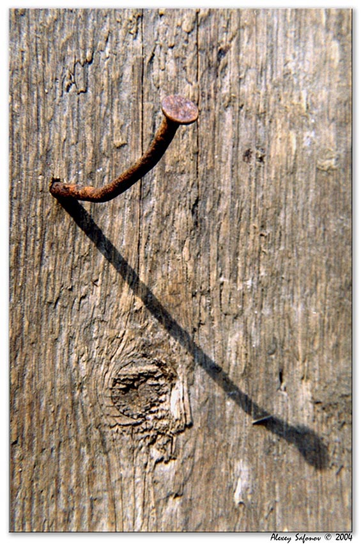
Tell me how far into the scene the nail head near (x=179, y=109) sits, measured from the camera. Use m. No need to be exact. 0.15 m
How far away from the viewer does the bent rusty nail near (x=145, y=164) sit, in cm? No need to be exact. 16 cm
